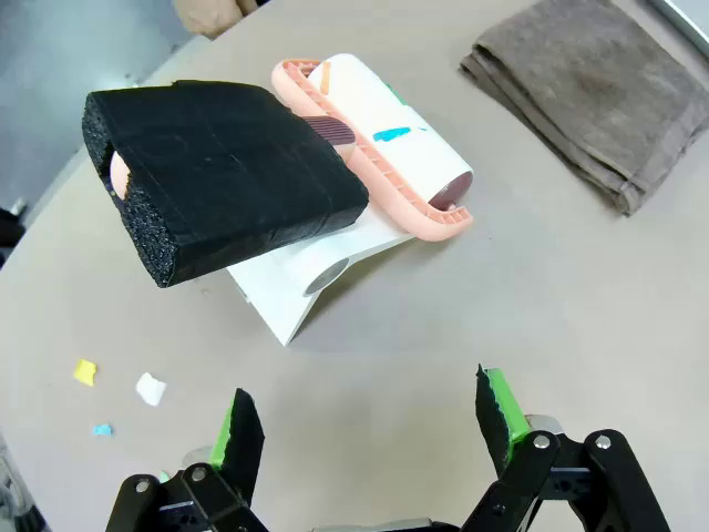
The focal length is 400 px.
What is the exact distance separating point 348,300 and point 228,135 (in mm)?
139

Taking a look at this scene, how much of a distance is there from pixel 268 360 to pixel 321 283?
0.330 ft

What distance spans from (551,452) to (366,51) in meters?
0.283

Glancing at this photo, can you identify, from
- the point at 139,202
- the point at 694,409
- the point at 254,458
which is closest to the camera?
the point at 139,202

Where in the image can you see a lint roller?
(377, 123)

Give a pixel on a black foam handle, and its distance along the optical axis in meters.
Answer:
(221, 176), 0.115 meters

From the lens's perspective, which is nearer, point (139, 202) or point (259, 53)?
point (139, 202)

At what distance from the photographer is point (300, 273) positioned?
156 mm

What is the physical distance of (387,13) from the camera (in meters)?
0.266

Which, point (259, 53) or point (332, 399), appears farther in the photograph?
point (259, 53)

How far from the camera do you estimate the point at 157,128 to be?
111 mm

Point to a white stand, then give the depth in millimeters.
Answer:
(309, 277), 155 millimeters

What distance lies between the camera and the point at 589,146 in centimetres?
22.8

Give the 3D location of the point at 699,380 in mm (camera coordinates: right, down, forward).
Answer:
(243, 68, 209)

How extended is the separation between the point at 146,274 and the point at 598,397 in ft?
1.060

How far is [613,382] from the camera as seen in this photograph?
0.219 metres

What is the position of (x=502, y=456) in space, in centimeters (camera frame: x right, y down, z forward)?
(4.0, 4.8, 10.3)

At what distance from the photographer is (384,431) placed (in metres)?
0.234

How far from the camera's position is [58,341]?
270mm

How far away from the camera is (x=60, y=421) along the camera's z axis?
0.263 meters
